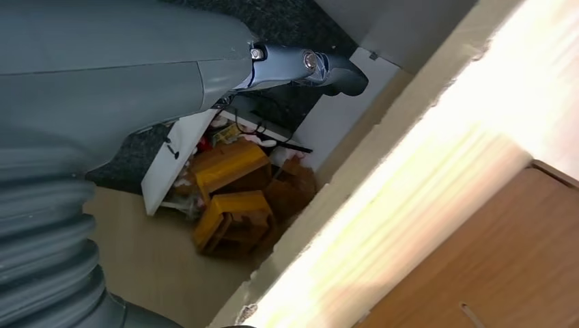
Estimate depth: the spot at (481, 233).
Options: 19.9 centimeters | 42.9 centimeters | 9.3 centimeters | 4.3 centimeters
19.9 centimeters
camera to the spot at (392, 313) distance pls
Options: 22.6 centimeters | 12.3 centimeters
22.6 centimeters
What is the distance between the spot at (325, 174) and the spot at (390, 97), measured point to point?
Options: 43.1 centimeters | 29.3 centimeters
29.3 centimeters
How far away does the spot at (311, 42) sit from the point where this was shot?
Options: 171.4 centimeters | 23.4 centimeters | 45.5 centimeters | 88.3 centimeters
88.3 centimeters
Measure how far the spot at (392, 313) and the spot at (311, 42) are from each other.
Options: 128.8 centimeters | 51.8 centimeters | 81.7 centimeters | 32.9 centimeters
81.7 centimeters
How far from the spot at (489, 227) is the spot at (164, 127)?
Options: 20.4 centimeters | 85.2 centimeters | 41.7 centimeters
85.2 centimeters
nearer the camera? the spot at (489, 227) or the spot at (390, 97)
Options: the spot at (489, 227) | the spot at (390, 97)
the spot at (489, 227)
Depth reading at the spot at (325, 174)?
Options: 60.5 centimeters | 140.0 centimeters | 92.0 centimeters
92.0 centimeters
